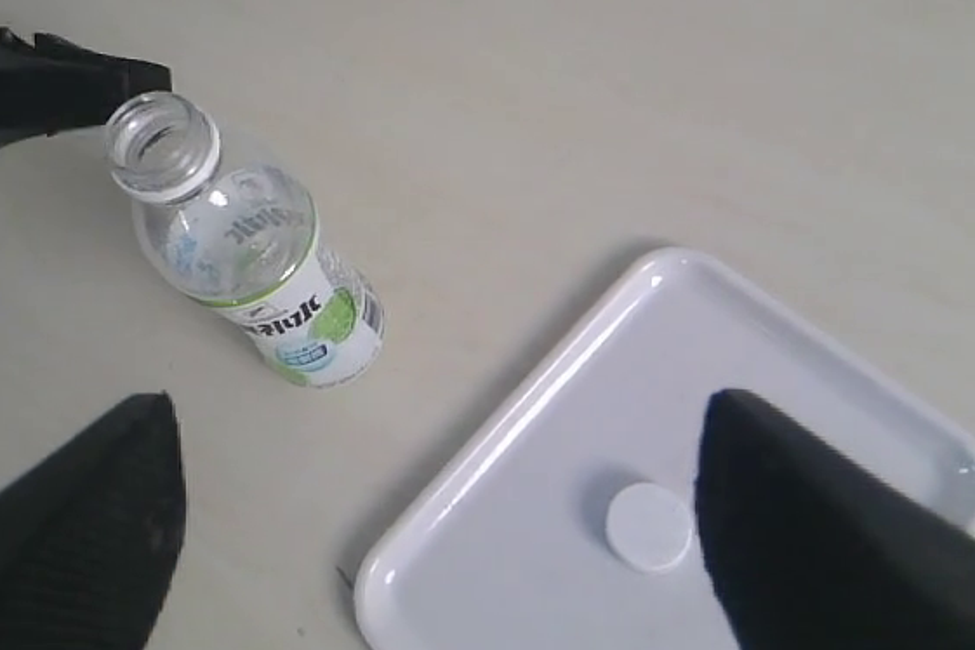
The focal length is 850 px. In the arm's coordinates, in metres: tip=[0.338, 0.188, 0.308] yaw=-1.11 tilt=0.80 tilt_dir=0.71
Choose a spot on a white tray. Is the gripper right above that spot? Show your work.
White tray: at (496, 572)
Where the gripper would land: (590, 554)
Error right in the image ≈ -0.047 m
Error up in the image ≈ -0.009 m
Image right, in the arm's axes = (cos(yaw), sin(yaw)) = (cos(-1.11), sin(-1.11)) = (0.445, -0.896)
Image up, in the arm's axes = (-sin(yaw), cos(yaw)) = (0.896, 0.445)
Move = error right × image right + error up × image up = -0.047 × (0.445, -0.896) + (-0.009) × (0.896, 0.445) = (-0.029, 0.038) m
Target = tip + move = (0.338, 0.188) + (-0.029, 0.038) = (0.309, 0.226) m
Length of the move = √((-0.029)² + 0.038²) = 0.048 m
Lined up (within 0.02 m)? 0.048 ≥ 0.02, so no
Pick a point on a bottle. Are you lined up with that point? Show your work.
Bottle: at (225, 223)
Where the gripper would land: (590, 554)
Error right in the image ≈ -0.129 m
Error up in the image ≈ 0.119 m
Image right, in the arm's axes = (cos(yaw), sin(yaw)) = (cos(-1.11), sin(-1.11)) = (0.445, -0.896)
Image up, in the arm's axes = (-sin(yaw), cos(yaw)) = (0.896, 0.445)
Move = error right × image right + error up × image up = -0.129 × (0.445, -0.896) + 0.119 × (0.896, 0.445) = (0.049, 0.169) m
Target = tip + move = (0.338, 0.188) + (0.049, 0.169) = (0.387, 0.357) m
Length of the move = √(0.049² + 0.169²) = 0.176 m
Lined up (within 0.02 m)? 0.176 ≥ 0.02, so no
